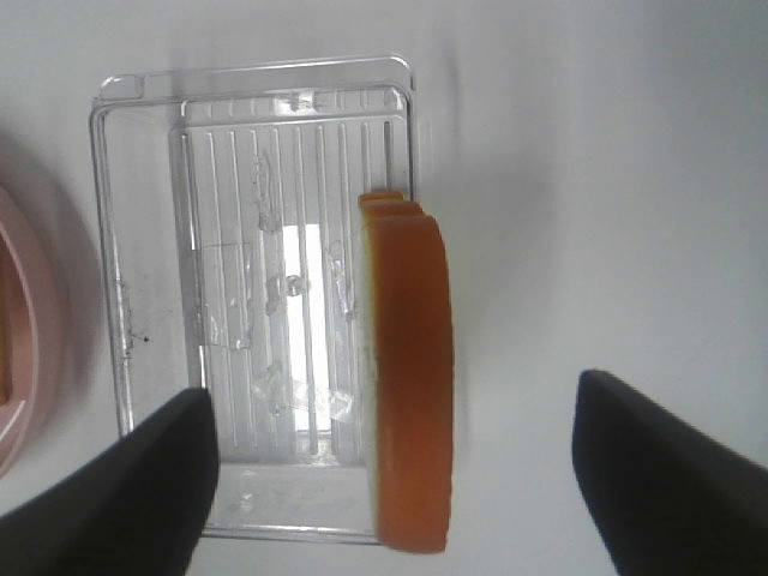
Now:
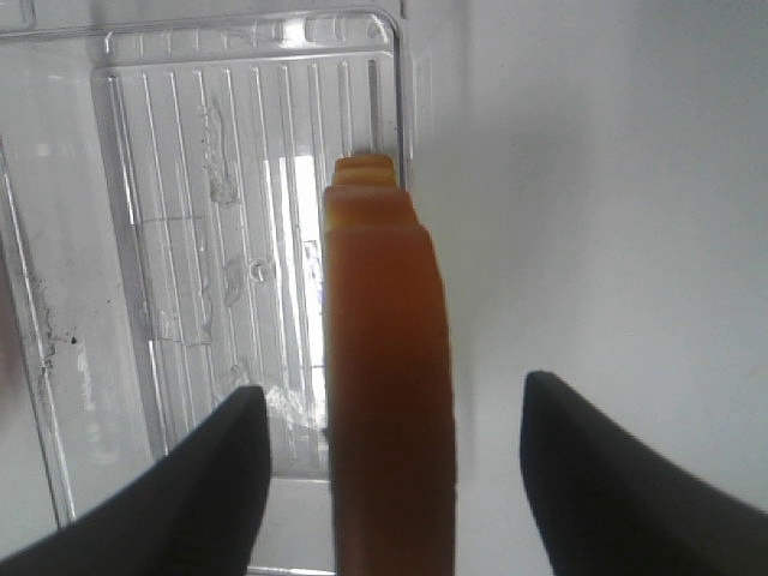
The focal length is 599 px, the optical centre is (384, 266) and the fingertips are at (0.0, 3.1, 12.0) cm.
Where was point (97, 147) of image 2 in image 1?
[170, 189]
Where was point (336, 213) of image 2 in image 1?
[367, 213]
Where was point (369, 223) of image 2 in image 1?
[392, 215]
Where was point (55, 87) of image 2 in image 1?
[140, 141]
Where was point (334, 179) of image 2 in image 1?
[358, 206]
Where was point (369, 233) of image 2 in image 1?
[392, 219]
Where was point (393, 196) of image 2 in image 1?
[407, 204]
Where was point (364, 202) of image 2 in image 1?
[386, 206]
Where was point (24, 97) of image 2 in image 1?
[116, 149]
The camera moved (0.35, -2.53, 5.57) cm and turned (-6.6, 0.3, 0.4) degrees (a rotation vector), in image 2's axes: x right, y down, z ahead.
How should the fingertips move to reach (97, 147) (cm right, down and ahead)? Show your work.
Match in image 1: (170, 189)
Lens distortion: small
With the camera's turn undone = (170, 189) rotated by (6.6, -0.3, -0.4) degrees = (161, 119)
Disparity in x = 161 − 97 = 64 px
Pixels from centre = 161 − 384 = -223 px
Depth = (focal length × move right − pixels from centre × move ahead) ÷ disparity = (599 × 0.35 − (-223) × 5.57) ÷ 64 = (209.65 − (-1242.11)) ÷ 64 = 1451.76 ÷ 64 = 22.7 cm
Right of the camera = (x − centre x) × depth ÷ focal length = (97 − 384) × 22.7 ÷ 599 = -10.9 cm
Down from the camera = (y − centre y) × depth ÷ focal length = (147 − 266) × 22.7 ÷ 599 = -4.5 cm
From the fingertips = (right, down, depth) − fingertips = (-10.9, -4.5, 22.7) − (0.0, 3.1, 12.0) = (-10.9, -7.6, 10.7) cm
Is that point where the fingertips would close? no
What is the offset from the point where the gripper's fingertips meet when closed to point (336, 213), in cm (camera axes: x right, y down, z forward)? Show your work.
Match in image 1: (367, 213)
Lens distortion: small
With the camera's turn undone = (367, 213) rotated by (6.6, -0.3, -0.4) degrees = (363, 143)
Disparity in y = 143 − 213 = -70 px
Pixels from centre = 143 − 266 = -123 px
Depth = (focal length × move down − pixels from centre × move ahead) ÷ disparity = (599 × (-2.53) − (-123) × 5.57) ÷ (-70) = (-1515.47 − (-685.11)) ÷ (-70) = -830.36 ÷ (-70) = 11.9 cm
Right of the camera = (x − centre x) × depth ÷ focal length = (336 − 384) × 11.9 ÷ 599 = -1.0 cm
Down from the camera = (y − centre y) × depth ÷ focal length = (213 − 266) × 11.9 ÷ 599 = -1.1 cm
From the fingertips = (right, down, depth) − fingertips = (-1.0, -1.1, 11.9) − (0.0, 3.1, 12.0) = (-1.0, -4.2, -0.1) cm
Is that point where the fingertips would close? no
